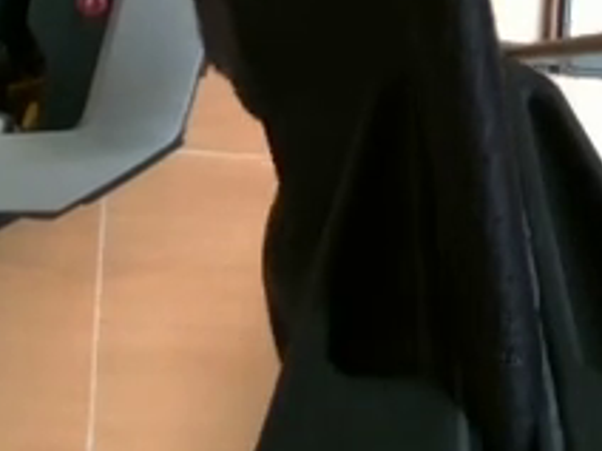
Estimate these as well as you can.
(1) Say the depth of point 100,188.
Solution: 0.998m
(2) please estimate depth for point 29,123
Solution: 1.017m
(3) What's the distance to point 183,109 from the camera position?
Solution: 0.976m
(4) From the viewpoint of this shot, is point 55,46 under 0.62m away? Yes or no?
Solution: no
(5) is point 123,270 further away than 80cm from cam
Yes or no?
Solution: yes
